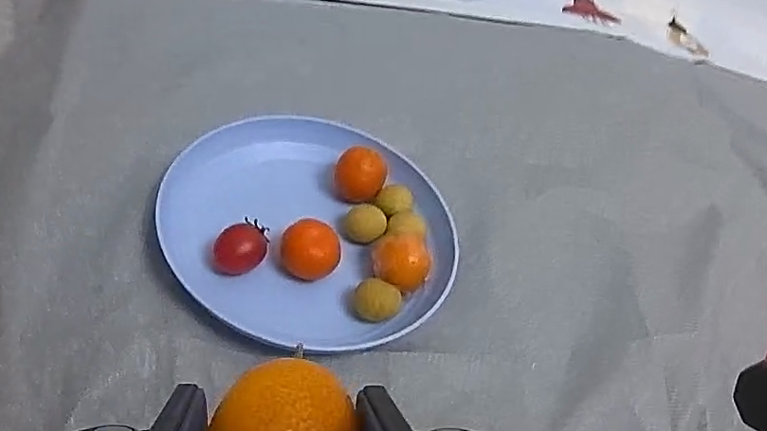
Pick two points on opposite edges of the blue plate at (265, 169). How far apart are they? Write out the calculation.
Real size ≈ 19.6 cm
Edges: (155, 211), (457, 257)
Size in the image = √((457 − 155)² + (257 − 211)²) = 305 px
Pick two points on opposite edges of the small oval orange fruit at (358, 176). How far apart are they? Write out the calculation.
Real size ≈ 3.9 cm
Edges: (349, 201), (370, 148)
Size in the image = √((370 − 349)² + (201 − 148)²) = 57 px
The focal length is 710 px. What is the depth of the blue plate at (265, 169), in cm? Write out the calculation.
Depth = focal length × real size ÷ size in the image = 710 × 19.6 ÷ 305 = 45.6 cm
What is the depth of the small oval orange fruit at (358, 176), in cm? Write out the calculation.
Depth = focal length × real size ÷ size in the image = 710 × 3.9 ÷ 57 = 48.6 cm
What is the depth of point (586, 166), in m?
0.559
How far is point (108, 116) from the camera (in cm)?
51.9
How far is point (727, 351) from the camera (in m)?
0.441
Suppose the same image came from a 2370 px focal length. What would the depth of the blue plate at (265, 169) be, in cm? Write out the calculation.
Depth = focal length × real size ÷ size in the image = 2370 × 19.6 ÷ 305 = 152.3 cm
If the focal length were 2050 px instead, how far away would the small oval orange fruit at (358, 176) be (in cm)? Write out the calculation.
Depth = focal length × real size ÷ size in the image = 2050 × 3.9 ÷ 57 = 140.3 cm
